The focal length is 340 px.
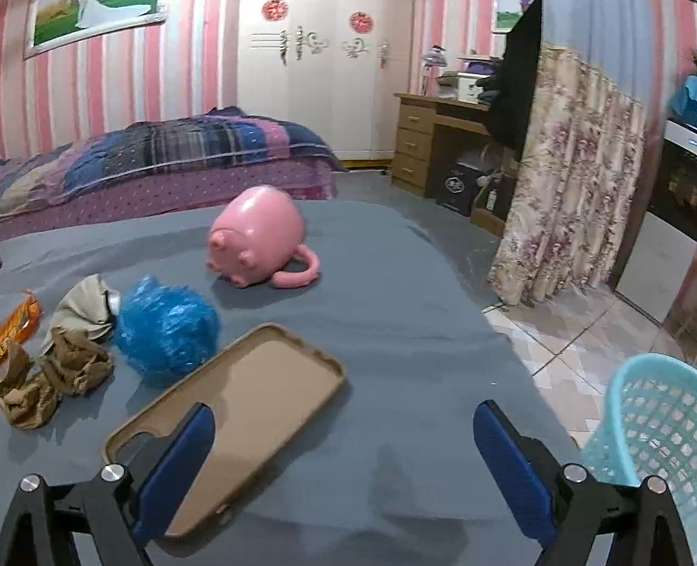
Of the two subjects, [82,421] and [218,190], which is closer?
[82,421]

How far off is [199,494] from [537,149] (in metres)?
1.112

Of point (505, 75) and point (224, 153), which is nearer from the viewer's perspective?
point (224, 153)

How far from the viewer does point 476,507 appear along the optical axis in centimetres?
13.3

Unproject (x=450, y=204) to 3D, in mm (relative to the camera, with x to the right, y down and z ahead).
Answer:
(688, -535, 2148)

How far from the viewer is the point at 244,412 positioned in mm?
174

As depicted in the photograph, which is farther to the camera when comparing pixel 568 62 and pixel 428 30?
pixel 428 30

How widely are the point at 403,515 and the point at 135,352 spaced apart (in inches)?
6.52

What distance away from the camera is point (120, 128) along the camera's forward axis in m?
2.173

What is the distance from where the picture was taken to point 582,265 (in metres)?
1.221

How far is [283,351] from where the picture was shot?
0.218 m

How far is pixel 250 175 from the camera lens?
1.124 meters

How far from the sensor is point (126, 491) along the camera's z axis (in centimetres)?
5.6

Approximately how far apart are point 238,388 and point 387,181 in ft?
8.582

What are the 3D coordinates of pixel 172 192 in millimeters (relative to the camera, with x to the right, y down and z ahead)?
(-597, -319, 1003)

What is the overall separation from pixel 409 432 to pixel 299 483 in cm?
6.7

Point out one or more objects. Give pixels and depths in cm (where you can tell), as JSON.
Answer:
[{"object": "pink pig-shaped mug", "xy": [260, 245], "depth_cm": 26.6}, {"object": "crumpled blue plastic ball", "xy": [167, 332], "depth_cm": 16.1}, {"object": "beige cloth pouch", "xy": [83, 304], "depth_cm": 21.1}, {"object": "light blue waste basket", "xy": [684, 467]}, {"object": "tan phone case", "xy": [243, 413], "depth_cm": 17.4}]

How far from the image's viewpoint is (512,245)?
1.035 m
